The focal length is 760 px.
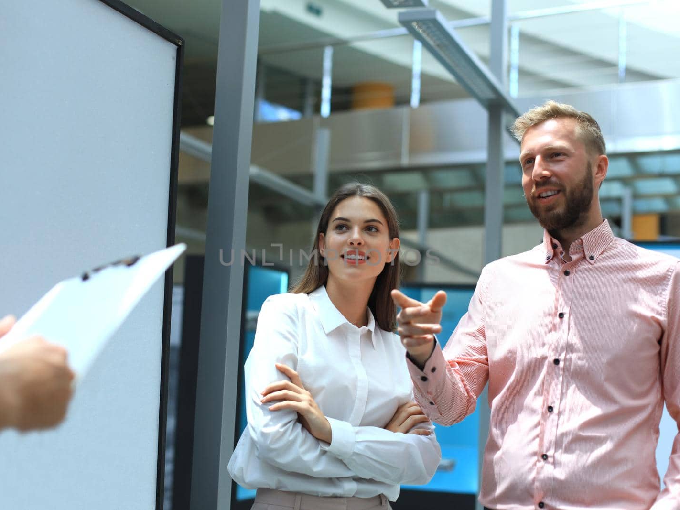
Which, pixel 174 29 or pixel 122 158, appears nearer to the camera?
pixel 122 158

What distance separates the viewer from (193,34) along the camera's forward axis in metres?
3.23

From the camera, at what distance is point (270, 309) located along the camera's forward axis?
1.91m

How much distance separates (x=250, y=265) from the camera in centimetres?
414

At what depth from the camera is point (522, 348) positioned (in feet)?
6.08

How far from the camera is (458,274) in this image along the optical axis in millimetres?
12642

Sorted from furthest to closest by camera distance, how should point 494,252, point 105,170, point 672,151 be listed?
1. point 672,151
2. point 494,252
3. point 105,170

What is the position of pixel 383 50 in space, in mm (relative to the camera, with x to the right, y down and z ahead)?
(502, -2357, 8806)

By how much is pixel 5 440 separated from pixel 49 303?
543 millimetres

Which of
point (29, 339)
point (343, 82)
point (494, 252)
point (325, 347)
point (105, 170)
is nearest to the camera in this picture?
point (29, 339)

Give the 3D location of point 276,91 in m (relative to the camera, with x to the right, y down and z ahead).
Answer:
(-0.79, -2.03, 9.45)

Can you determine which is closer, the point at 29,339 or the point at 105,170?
the point at 29,339

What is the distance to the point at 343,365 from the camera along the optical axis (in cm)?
187

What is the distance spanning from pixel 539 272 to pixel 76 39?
1229mm

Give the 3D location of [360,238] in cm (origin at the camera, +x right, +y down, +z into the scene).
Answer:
(5, -4, 194)

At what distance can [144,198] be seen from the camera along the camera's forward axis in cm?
170

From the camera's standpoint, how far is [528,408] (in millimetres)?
1815

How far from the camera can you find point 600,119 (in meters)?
7.70

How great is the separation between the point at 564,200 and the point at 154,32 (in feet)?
3.48

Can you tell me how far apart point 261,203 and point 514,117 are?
696cm

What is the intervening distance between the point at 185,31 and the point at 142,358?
54.9 inches

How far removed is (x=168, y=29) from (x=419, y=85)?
24.2ft
